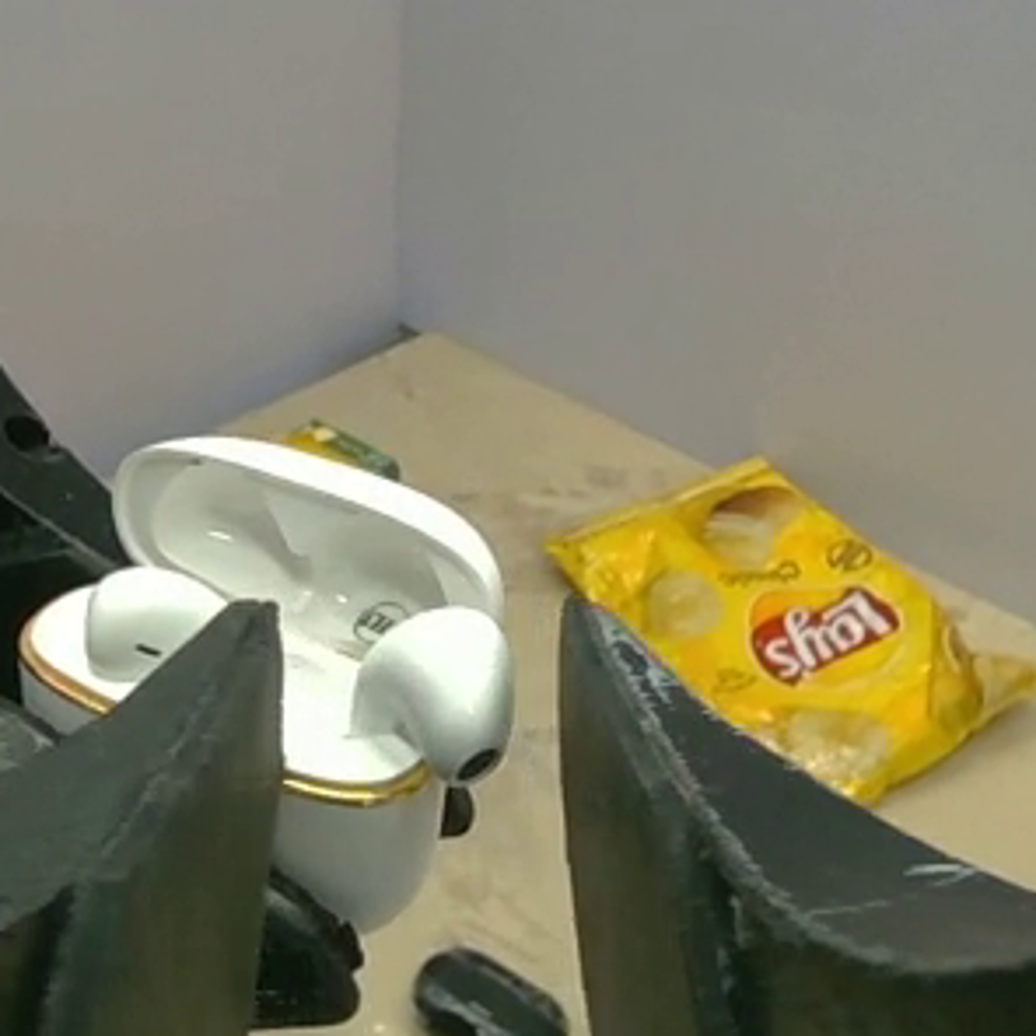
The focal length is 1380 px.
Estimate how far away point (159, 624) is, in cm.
15.7
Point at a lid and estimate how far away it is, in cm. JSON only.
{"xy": [267, 523], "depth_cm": 16.7}
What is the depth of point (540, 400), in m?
0.971
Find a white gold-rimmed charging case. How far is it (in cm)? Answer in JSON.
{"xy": [351, 551], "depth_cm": 16.2}
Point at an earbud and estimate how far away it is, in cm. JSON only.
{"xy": [439, 673], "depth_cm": 14.4}
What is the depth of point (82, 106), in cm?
80.3
